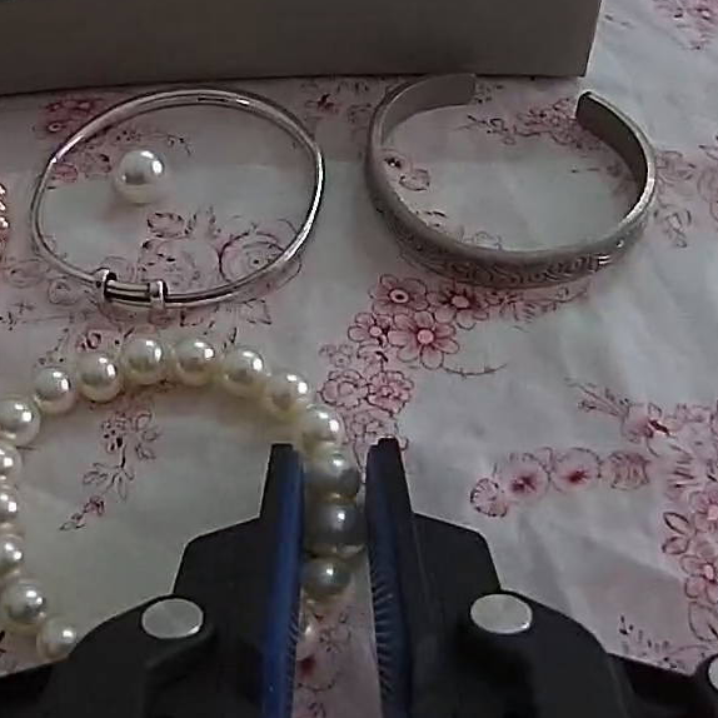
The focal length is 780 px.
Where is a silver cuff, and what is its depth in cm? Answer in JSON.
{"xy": [124, 294], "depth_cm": 15.5}
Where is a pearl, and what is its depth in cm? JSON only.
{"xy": [138, 176], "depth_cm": 17.1}
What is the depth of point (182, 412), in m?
0.141
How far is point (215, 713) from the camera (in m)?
0.063
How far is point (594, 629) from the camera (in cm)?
11.1
